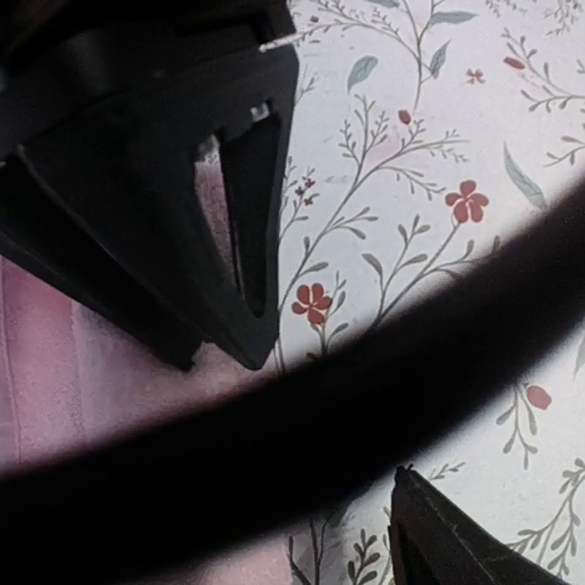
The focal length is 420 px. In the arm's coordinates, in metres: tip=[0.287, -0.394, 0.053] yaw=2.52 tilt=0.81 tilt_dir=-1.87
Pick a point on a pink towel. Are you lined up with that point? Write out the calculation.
Pink towel: pixel (43, 413)
Spot straight below the gripper: (286, 471)
Gap right in the image ≈ -0.111 m
Gap up in the image ≈ 0.018 m
Image right, in the arm's axes = (cos(yaw), sin(yaw)) = (cos(2.52), sin(2.52)) = (-0.813, 0.582)
Image up, in the arm's axes = (-sin(yaw), cos(yaw)) = (-0.582, -0.813)
Move = gap right × image right + gap up × image up = -0.111 × (-0.813, 0.582) + 0.018 × (-0.582, -0.813) = (0.080, -0.079) m
Goal = tip + move = (0.287, -0.394) + (0.080, -0.079) = (0.367, -0.473) m
Distance to move = √(0.080² + (-0.079)²) = 0.112 m
Lined up (within 0.02 m)? 0.112 ≥ 0.02, so no
